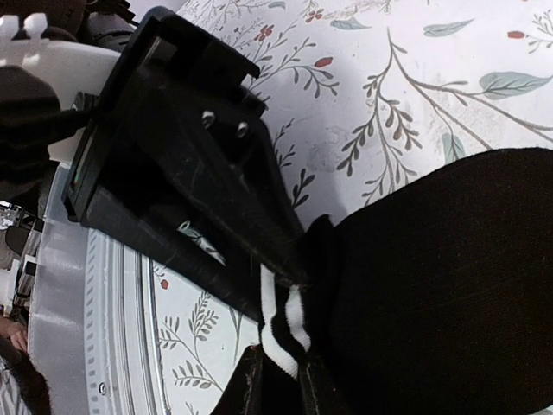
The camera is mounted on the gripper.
> Suppose the picture is spun 180°: on which side of the metal rail at <111, 329> does the black socks at <432, 285> land, left or right?
A. left B. right
A.
> A box must be placed so both the black socks at <432, 285> and the metal rail at <111, 329> are to its left in the image. Which one should it sit just beside, the black socks at <432, 285> or the metal rail at <111, 329>?
A. the metal rail B. the black socks
B.
> Moving straight from the camera at a steady speed, which of the black socks at <432, 285> or the metal rail at <111, 329> would be reached sooner?
A. the black socks B. the metal rail
A.
